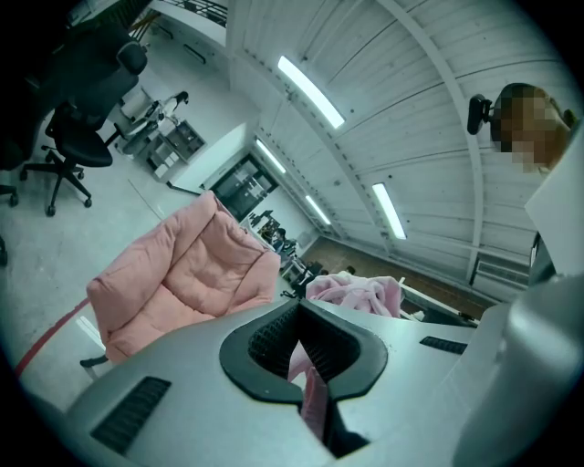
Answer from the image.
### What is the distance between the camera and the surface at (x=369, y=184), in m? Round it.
2.43 m.

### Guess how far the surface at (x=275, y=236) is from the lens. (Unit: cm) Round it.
288 cm.

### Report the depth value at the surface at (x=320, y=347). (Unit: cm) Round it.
8 cm.

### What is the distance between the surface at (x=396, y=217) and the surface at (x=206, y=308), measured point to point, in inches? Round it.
102 in.

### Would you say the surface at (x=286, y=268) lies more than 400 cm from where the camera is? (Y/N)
Y.

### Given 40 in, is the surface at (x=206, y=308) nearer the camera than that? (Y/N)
Y.

